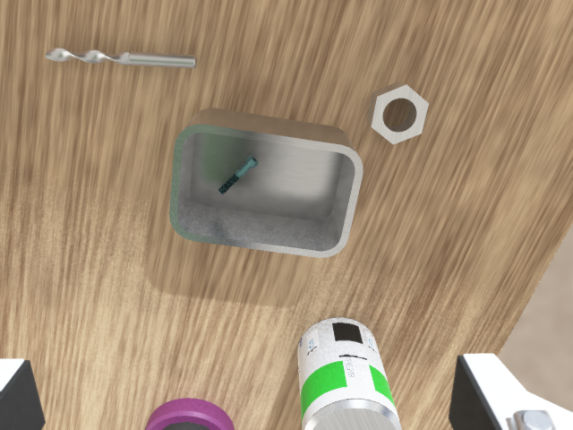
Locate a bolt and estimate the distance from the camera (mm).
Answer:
[239, 174], 382 mm

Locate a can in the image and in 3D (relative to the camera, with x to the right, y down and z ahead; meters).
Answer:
(343,379), at (0.043, 0.124, 0.367)

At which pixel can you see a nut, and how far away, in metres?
(408, 124), 0.367 metres

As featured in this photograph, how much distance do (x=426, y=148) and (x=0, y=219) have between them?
0.355 metres

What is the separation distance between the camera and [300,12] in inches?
13.68

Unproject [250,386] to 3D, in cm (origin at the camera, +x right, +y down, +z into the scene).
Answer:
(-3.6, 16.8, 47.6)

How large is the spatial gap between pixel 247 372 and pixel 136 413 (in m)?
0.123

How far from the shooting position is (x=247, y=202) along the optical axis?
0.399 m

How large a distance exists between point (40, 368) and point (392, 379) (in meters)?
0.339

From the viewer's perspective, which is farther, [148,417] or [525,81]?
[148,417]

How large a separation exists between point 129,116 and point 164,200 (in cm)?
7.1

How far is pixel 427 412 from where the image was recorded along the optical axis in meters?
0.493

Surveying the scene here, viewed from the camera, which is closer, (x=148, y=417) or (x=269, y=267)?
(x=269, y=267)

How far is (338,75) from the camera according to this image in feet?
1.196

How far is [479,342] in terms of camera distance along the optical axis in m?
0.461

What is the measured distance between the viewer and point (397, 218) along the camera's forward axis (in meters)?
0.410

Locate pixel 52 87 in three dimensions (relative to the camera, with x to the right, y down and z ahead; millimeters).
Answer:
(-176, -96, 364)

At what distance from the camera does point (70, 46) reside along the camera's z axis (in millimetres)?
353

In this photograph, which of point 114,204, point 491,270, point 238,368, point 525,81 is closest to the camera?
point 525,81

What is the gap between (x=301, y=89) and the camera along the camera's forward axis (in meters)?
0.368

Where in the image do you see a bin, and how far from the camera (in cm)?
[270, 193], 39.6 cm
